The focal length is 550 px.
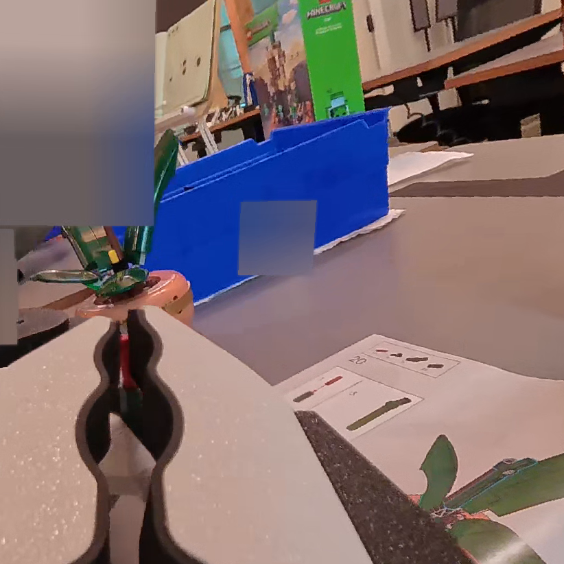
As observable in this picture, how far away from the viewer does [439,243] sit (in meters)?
0.517

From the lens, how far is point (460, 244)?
1.631ft

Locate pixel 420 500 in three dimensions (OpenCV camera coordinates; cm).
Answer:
(5.0, 8.4, 22.1)

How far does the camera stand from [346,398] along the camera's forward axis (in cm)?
31.0

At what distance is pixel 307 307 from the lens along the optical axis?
1.480 ft

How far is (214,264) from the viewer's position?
53.3 cm

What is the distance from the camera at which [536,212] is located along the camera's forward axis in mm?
524

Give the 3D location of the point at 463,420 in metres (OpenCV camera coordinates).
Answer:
(0.076, 0.064, 0.268)

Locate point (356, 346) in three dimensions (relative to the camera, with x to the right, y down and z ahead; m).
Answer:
(0.043, 0.043, 0.367)

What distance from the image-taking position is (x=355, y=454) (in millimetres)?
89

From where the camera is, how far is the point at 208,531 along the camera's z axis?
0.228 ft

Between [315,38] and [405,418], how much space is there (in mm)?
817

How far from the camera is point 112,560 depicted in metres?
0.218
